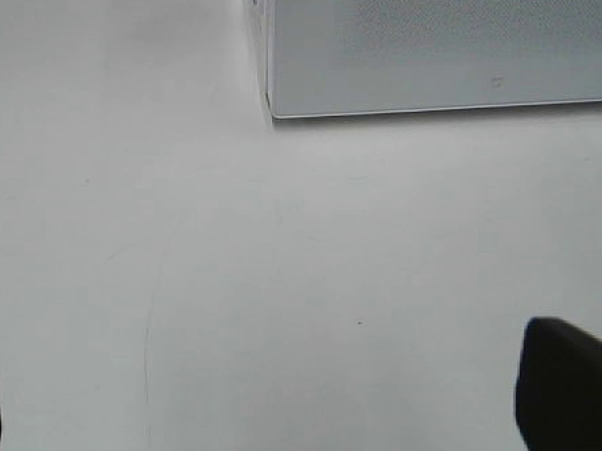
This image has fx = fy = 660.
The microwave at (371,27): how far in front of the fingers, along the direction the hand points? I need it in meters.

0.409 meters

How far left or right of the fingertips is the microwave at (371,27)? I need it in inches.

right by 3.5 inches

